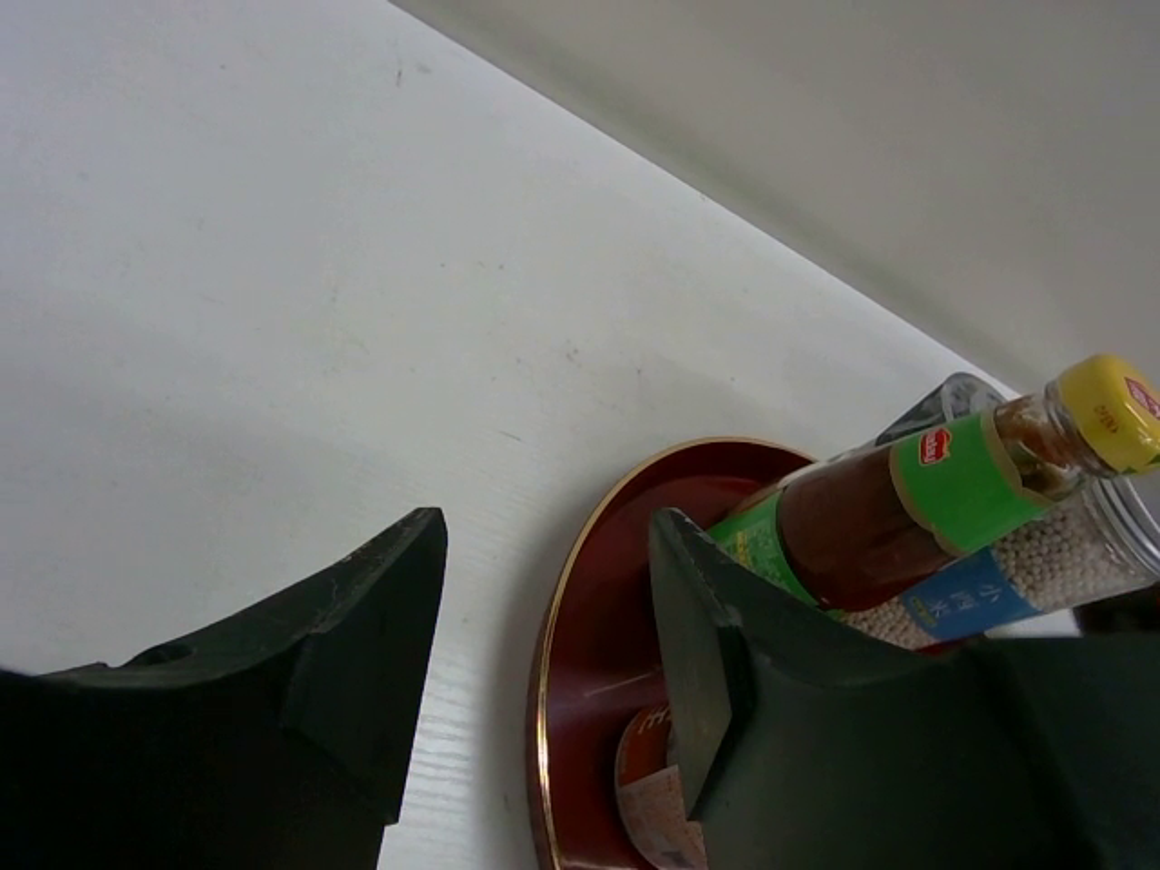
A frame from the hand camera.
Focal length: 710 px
Prompt: Width of the green label located at (x=961, y=488) greater than 0.067 meters?
Response: no

Prompt: Work out how far the green label located at (x=961, y=488) is from the camera's viewpoint. I need it in meters.
Response: about 0.205 meters

